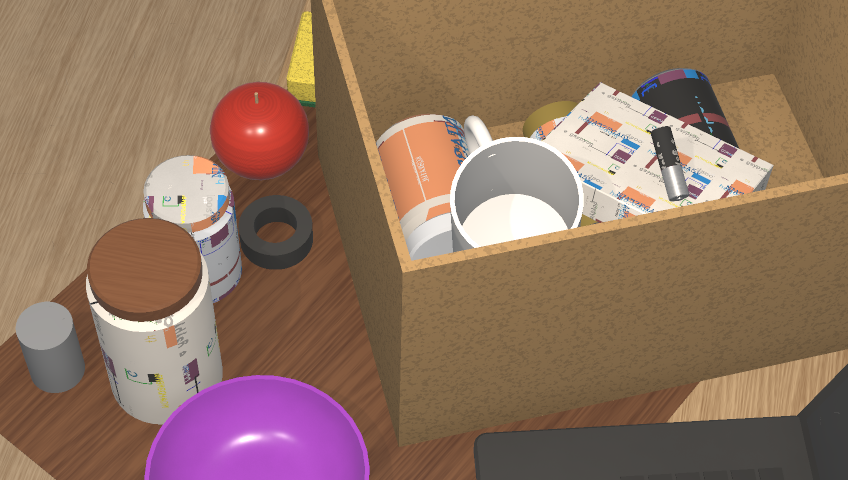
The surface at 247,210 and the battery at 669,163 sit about 318 millimeters from each other.
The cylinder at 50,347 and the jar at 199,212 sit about 135 millimeters from each other.
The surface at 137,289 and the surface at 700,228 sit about 352 millimeters from each other.
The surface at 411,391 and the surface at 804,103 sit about 419 millimeters from each other.
